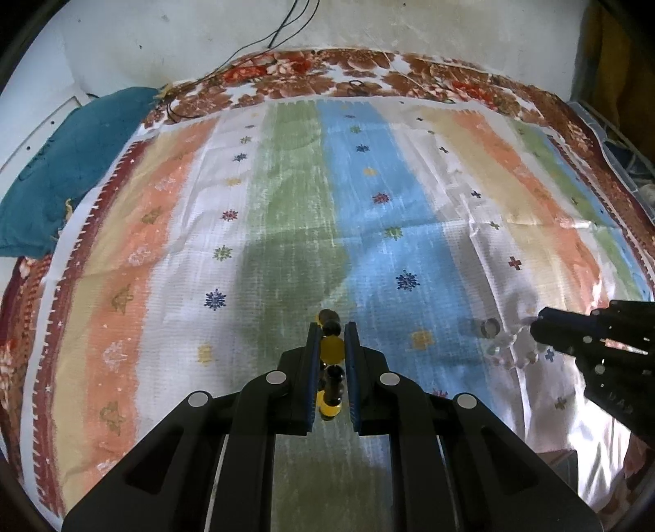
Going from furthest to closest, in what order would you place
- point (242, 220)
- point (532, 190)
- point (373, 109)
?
1. point (373, 109)
2. point (532, 190)
3. point (242, 220)

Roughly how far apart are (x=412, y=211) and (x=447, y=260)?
7.4 centimetres

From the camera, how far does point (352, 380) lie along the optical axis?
0.078 metres

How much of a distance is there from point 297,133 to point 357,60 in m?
0.456

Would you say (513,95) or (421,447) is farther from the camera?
(513,95)

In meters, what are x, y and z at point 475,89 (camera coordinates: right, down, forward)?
(0.443, -0.556, 0.530)

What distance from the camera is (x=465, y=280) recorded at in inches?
9.19

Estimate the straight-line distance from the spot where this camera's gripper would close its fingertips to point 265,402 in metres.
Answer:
0.070

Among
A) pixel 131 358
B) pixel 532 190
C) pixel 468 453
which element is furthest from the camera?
pixel 532 190

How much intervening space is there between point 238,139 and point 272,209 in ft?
0.671

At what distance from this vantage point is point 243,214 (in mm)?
286

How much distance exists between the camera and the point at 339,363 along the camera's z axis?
0.359ft

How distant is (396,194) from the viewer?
0.986 ft

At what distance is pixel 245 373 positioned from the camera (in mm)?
186

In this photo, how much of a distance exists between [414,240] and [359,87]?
1.621 ft

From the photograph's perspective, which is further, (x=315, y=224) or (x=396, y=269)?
(x=315, y=224)

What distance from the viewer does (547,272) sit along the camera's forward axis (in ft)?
0.766

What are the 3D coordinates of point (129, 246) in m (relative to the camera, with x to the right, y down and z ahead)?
(-0.278, -0.033, 0.261)

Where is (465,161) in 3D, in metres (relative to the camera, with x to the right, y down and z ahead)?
(0.220, -0.179, 0.346)

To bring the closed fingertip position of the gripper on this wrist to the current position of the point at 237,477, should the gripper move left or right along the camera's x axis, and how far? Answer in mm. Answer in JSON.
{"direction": "left", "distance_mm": 20}

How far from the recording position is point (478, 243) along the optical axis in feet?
0.836

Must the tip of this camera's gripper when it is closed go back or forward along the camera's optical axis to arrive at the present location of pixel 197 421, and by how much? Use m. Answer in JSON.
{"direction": "back", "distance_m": 0.078}

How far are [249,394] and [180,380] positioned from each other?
0.553 ft

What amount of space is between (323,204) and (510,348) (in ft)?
0.855

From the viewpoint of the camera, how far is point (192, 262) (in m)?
0.248

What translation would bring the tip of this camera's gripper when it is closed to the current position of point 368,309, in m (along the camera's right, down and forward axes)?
(0.033, 0.001, 0.093)

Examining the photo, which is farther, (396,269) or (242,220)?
(242,220)
